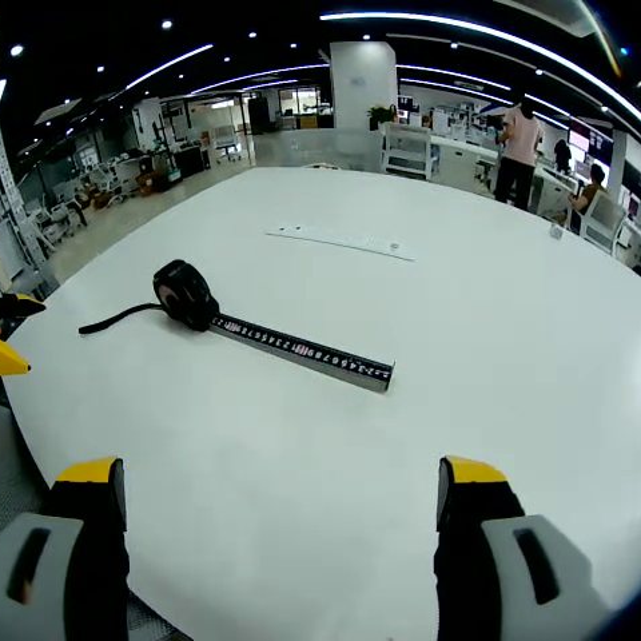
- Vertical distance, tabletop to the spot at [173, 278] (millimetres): 77
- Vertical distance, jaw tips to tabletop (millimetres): 113
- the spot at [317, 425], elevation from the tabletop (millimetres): 0
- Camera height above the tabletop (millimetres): 245
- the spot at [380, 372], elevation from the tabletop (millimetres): 16
